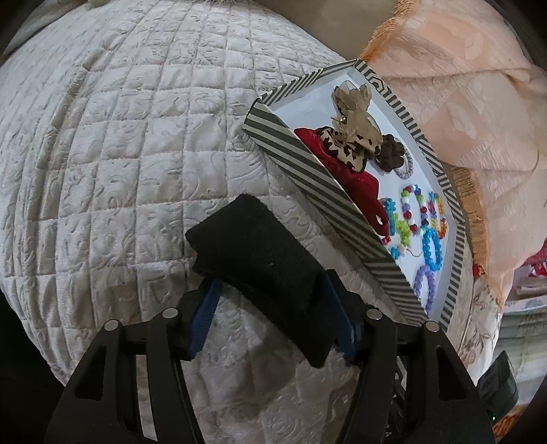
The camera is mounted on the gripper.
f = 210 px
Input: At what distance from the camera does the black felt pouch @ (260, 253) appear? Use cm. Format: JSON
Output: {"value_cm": 10.8}
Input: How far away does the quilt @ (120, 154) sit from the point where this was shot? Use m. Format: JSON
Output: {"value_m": 0.109}
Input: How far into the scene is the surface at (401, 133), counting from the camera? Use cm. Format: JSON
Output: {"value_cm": 25.2}
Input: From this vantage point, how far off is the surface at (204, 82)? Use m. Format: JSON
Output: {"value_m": 0.148}
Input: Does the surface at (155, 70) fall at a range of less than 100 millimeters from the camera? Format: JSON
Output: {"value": false}
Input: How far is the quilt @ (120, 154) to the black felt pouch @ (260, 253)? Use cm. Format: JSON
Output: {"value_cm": 11.3}
